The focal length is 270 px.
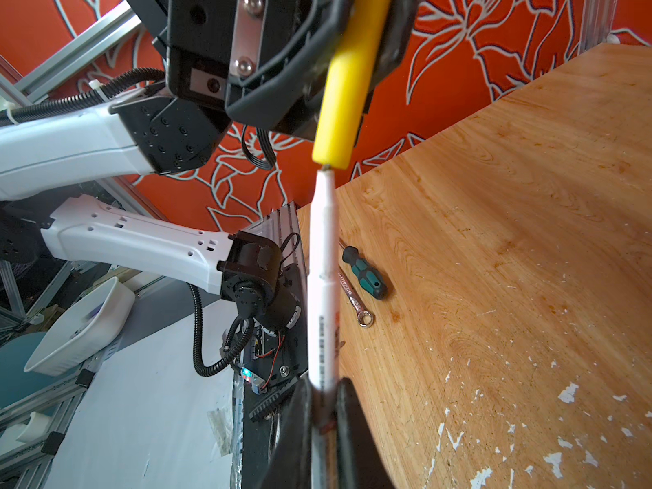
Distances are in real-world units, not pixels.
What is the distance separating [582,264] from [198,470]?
51.6 cm

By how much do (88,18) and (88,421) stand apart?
0.645m

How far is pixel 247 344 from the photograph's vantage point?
439mm

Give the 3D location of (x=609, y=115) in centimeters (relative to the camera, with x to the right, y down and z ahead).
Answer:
(44.3, -18.9, 42.5)

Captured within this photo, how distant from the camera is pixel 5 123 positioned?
0.229 metres

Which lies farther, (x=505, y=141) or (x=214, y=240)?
(x=505, y=141)

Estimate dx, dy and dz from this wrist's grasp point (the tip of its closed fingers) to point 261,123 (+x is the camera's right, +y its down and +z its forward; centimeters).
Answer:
(-2.5, -9.4, 1.4)

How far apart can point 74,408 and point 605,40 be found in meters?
1.282

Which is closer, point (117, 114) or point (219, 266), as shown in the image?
point (117, 114)

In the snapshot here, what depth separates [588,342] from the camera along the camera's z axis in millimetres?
266

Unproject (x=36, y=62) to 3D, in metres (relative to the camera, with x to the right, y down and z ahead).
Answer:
(-0.486, -0.286, 0.448)

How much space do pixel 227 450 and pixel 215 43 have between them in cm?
41.0

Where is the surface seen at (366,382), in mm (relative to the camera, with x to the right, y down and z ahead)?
(49, 154, 333)

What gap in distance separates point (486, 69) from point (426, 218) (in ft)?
1.279

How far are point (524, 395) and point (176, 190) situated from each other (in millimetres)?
685

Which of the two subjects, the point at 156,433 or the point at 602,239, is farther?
the point at 156,433

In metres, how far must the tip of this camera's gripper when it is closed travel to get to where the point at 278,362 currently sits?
0.324

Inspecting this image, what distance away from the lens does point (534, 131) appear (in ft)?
1.559

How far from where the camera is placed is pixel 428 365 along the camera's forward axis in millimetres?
315

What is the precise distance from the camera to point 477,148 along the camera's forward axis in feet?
1.674

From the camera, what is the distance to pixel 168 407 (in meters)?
0.439

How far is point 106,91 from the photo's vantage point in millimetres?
215

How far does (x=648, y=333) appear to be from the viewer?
0.252 meters

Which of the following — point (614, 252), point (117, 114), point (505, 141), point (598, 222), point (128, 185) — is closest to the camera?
point (117, 114)

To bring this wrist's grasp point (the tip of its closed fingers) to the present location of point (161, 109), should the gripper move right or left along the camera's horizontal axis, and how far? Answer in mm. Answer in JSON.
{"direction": "left", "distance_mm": 121}

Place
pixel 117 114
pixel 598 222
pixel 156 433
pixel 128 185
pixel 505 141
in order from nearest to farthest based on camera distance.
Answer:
pixel 117 114, pixel 598 222, pixel 156 433, pixel 505 141, pixel 128 185

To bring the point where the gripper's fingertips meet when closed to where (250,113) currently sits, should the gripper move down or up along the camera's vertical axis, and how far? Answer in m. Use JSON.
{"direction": "up", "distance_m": 0.096}
